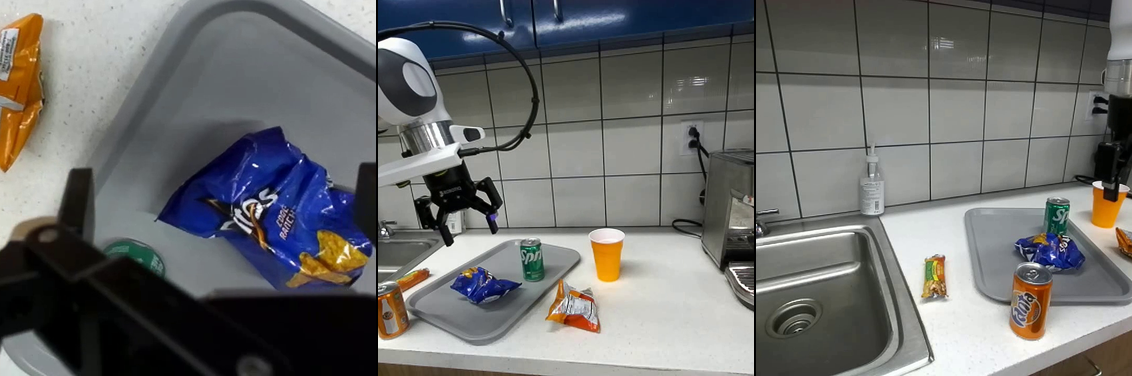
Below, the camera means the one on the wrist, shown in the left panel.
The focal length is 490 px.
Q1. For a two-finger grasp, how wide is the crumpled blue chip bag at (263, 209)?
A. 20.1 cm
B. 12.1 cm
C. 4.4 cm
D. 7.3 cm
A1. B.

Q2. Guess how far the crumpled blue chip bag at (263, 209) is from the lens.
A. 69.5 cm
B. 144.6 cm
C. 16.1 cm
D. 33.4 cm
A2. D.

